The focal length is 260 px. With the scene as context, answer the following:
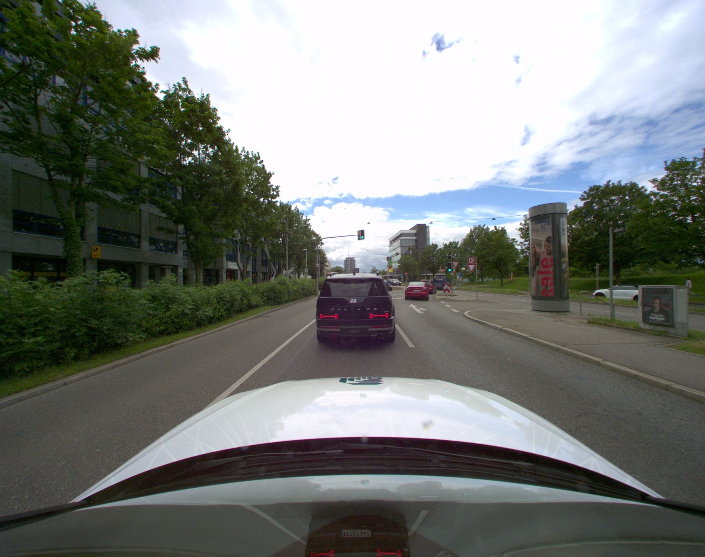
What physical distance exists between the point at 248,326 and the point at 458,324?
7.39m

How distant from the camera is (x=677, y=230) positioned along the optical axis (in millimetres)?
19820

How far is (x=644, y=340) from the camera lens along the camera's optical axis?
5874mm

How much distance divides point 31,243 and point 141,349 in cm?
1260

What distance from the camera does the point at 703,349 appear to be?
4976 millimetres

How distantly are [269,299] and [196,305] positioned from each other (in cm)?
753

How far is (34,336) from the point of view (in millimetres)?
4445

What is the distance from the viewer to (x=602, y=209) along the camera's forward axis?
3005 centimetres

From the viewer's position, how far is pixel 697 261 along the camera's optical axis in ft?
70.3

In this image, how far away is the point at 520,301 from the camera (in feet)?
71.6

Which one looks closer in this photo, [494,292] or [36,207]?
[36,207]

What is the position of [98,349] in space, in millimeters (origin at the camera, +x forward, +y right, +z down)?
(5700, -5605, 1540)

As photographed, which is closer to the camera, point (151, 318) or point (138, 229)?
point (151, 318)

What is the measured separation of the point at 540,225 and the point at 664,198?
1846 cm

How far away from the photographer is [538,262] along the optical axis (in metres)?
12.0

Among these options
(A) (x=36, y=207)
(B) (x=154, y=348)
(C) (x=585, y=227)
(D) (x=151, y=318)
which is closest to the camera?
(B) (x=154, y=348)

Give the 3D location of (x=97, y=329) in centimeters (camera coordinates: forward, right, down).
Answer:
(564, -556, 111)

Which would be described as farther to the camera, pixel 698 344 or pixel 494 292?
pixel 494 292

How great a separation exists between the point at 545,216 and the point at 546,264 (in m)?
2.15

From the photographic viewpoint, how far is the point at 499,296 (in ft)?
85.3

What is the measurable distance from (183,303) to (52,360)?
3642 mm

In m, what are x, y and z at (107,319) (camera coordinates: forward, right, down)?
(5.67, -5.39, 0.90)

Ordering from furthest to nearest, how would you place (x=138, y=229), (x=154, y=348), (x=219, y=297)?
1. (x=138, y=229)
2. (x=219, y=297)
3. (x=154, y=348)
